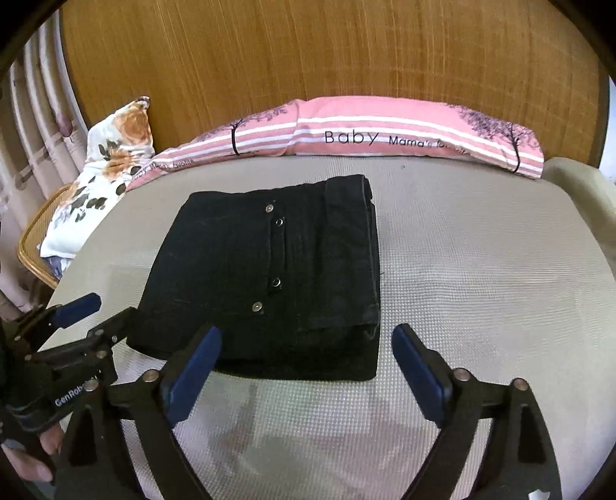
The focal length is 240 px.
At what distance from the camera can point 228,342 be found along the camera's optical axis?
7.19 inches

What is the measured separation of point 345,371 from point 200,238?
0.687 ft

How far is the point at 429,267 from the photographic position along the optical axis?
235 millimetres

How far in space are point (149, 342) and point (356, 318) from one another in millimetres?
198

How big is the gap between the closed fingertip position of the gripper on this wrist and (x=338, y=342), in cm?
4.4

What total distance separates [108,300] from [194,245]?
0.670ft

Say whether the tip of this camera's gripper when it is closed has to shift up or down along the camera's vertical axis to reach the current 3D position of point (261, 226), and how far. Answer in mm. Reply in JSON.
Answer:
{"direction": "up", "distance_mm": 72}

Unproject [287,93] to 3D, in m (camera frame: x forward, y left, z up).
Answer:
(0.493, 0.048, 0.425)

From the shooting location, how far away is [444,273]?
226 millimetres

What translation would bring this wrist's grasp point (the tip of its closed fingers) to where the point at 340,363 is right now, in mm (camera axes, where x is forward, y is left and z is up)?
(42, -25, -43)

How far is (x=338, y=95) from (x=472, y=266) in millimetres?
492

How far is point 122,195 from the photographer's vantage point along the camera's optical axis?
0.537 metres

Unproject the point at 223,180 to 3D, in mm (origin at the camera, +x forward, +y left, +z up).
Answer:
(424, 162, 155)

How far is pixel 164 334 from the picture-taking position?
19.6cm

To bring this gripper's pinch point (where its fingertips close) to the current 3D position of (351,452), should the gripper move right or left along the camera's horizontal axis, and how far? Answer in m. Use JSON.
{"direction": "right", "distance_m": 0.033}

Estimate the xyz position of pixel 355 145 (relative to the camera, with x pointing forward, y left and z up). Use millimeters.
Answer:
(384, -87, 206)

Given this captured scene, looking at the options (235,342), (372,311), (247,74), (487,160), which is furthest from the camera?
(247,74)

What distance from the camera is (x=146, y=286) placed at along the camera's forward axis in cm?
23.5

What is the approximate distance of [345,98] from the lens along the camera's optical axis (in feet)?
1.240

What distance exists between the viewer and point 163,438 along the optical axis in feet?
0.141

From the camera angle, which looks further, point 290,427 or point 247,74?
point 247,74

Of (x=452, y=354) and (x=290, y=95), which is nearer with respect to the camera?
(x=452, y=354)

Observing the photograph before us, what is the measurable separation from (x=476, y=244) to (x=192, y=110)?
77.1cm

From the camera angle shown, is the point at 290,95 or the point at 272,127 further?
the point at 290,95

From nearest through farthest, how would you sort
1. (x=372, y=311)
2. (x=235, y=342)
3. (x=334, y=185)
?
(x=372, y=311) < (x=235, y=342) < (x=334, y=185)

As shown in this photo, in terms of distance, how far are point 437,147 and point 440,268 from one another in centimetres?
25.9

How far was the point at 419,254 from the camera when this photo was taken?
24.8 centimetres
